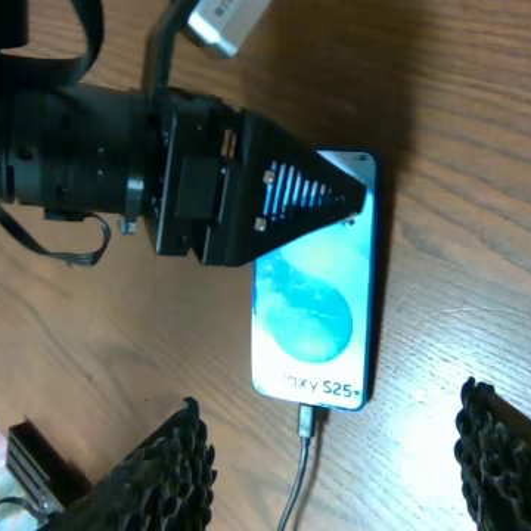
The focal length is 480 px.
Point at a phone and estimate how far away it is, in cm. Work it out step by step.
Position in the image: (313, 278)
Endpoints: (255, 276), (373, 281)
Apparent size = √((373 − 255)² + (281 − 276)²) = 118 px
Actual size ≈ 7.5 cm
Distance from the camera = focal length × actual size ÷ apparent size = 480 × 7.5 ÷ 118 = 30.5 cm
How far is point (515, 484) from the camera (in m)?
0.073
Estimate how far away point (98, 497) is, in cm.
6.4
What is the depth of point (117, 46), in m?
0.408
